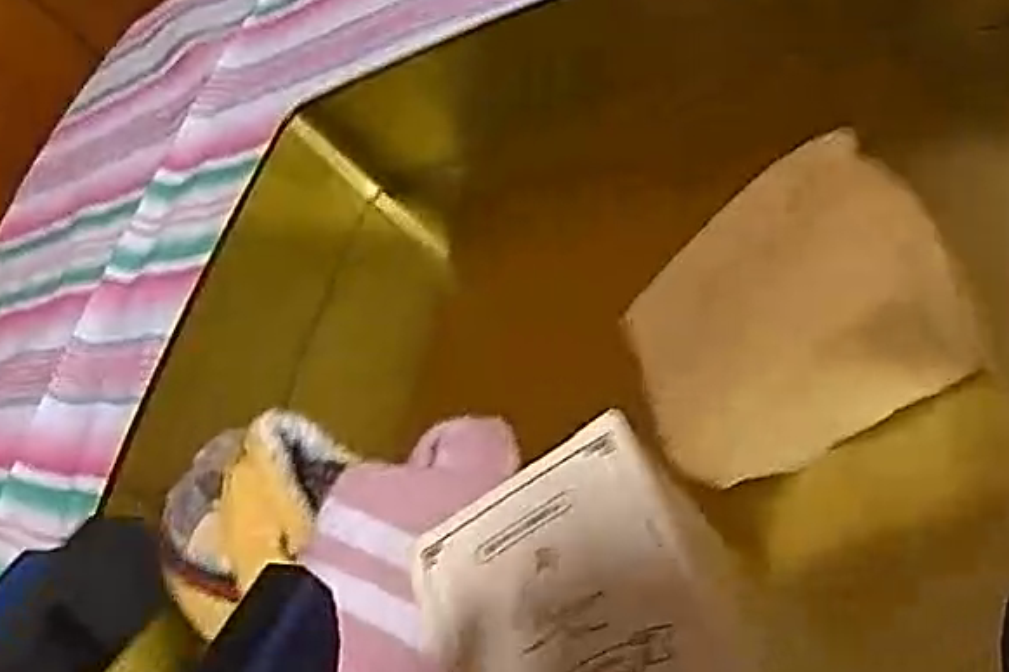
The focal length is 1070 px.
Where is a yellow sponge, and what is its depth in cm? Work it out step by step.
Position in the image: (813, 292)
Endpoints: (642, 394), (940, 234)
Size in pixels = √((940 − 642)² + (394 − 234)²) = 338 px
Physical size ≈ 7.3 cm
Depth = focal length × physical size / size in pixels = 1070 × 7.3 / 338 = 23.1 cm
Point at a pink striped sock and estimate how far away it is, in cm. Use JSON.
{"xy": [370, 622], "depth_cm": 20.8}
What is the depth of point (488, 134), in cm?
35.5
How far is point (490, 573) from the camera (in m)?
0.185
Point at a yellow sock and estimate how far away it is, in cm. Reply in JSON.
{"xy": [266, 483], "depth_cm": 24.9}
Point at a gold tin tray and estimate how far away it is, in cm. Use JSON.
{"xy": [362, 223], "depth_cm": 38.6}
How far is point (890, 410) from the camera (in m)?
0.225
